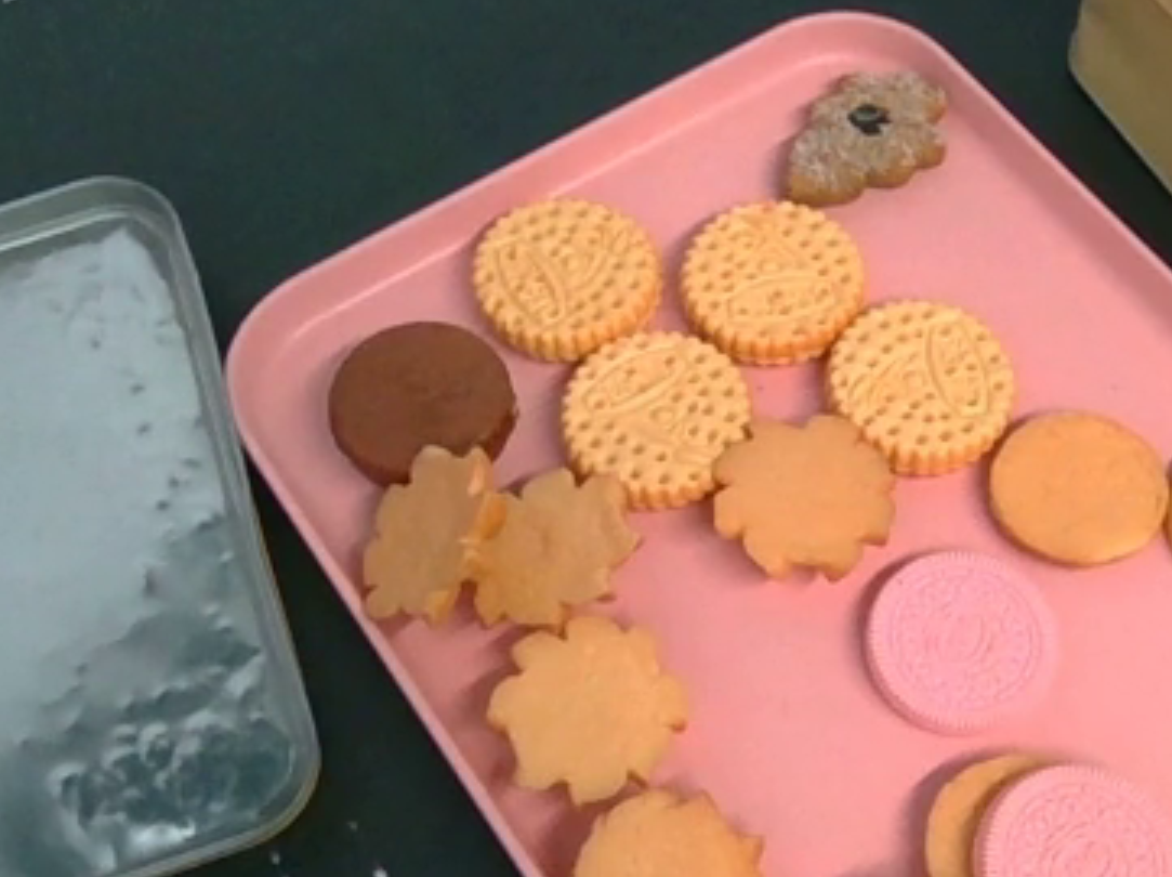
[request] Is the orange cookie @ [803, 501] narrow enough relative to a 100 mm gripper opening? (Y/N)
[reply] Y.
[request] Keeping the camera still, which direction would the orange cookie @ [803, 501] have to move to be centred left-to-right in the image? Answer left or right.
[reply] Left.
